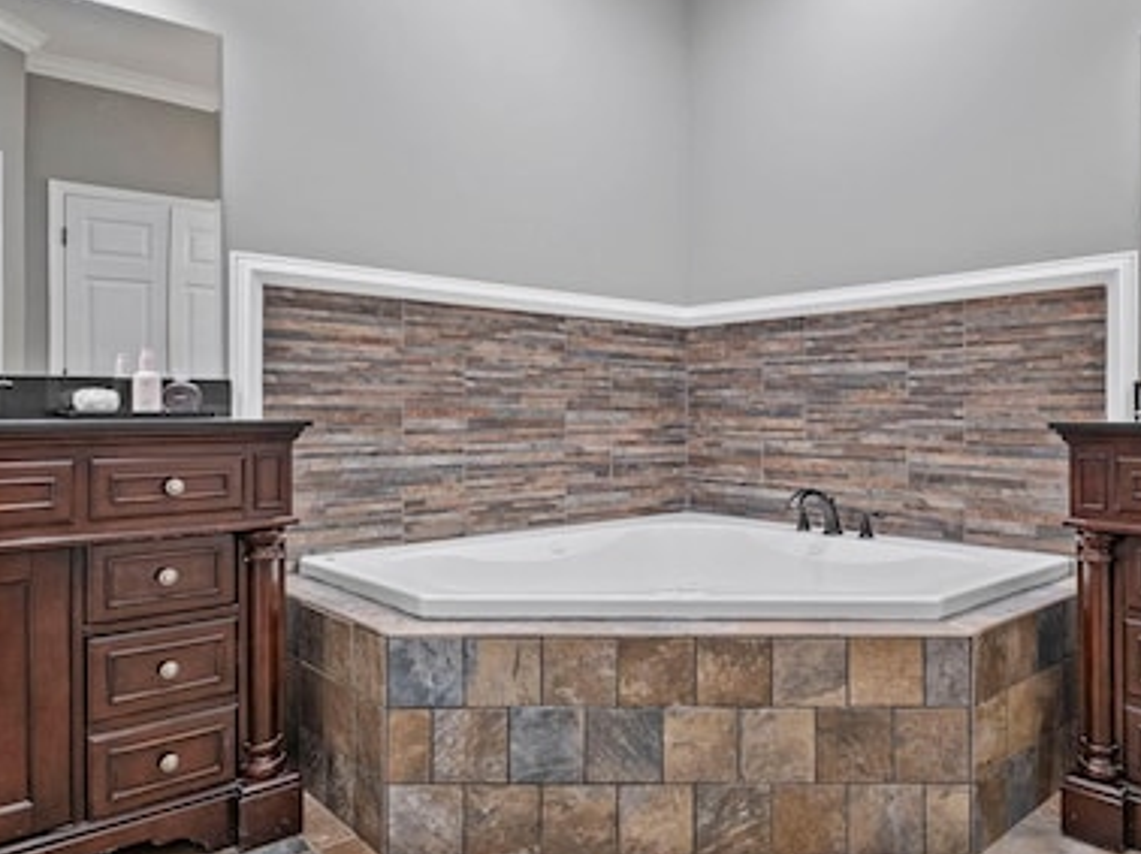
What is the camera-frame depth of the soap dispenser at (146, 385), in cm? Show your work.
Edge pixels: (146, 348), (146, 414)
Real size parallel to the image plane ≈ 16.4 cm
Apparent size = 414 - 348 = 66 px
Focal length ≈ 910 px
Depth = focal length * real size / apparent size = 910 * 16.4 / 66 = 226.1 cm
